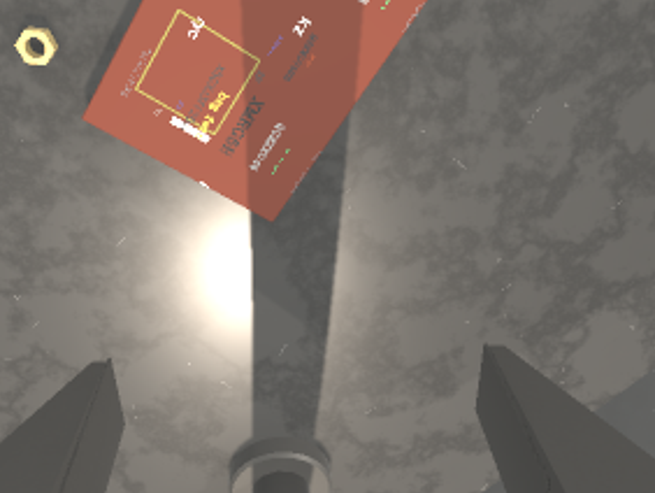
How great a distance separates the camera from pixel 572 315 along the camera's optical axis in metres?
0.523

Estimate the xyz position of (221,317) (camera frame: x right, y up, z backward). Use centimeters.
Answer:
(-8.3, -5.4, -48.7)

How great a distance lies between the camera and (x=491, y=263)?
49.0 cm

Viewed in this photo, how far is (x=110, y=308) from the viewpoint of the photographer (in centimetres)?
47.2

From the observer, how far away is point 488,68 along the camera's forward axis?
1.363ft

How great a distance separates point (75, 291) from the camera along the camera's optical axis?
18.16 inches

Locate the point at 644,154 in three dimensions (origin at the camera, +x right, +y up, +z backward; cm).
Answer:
(21.9, 6.4, -45.9)

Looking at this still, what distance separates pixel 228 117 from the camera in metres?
0.390

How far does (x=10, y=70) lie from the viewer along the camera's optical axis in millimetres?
381

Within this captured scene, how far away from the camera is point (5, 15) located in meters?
0.365
